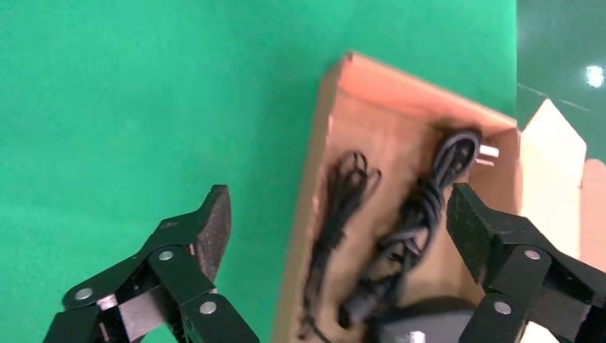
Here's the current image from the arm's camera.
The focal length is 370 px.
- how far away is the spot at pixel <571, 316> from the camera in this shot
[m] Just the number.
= 0.094
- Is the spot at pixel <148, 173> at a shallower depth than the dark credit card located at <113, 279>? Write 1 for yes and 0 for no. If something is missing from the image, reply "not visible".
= not visible
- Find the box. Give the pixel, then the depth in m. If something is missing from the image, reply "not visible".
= <389, 142>, 0.342 meters
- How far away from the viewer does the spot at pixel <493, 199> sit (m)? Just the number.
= 0.339
